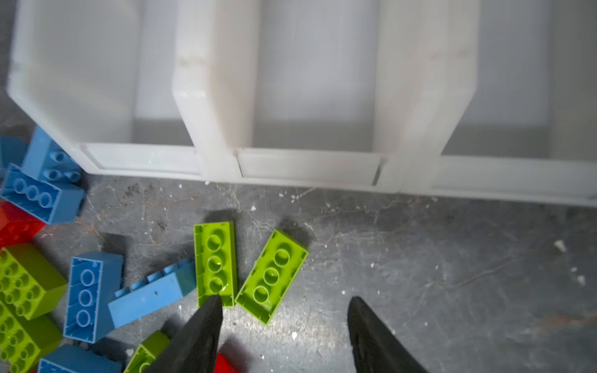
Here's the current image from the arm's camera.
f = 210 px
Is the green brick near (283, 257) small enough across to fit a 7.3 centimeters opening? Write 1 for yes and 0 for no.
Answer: 1
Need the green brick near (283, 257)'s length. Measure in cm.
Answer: 6.5
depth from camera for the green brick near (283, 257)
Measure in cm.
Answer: 16.5
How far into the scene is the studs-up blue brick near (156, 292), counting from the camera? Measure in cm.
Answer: 15.9
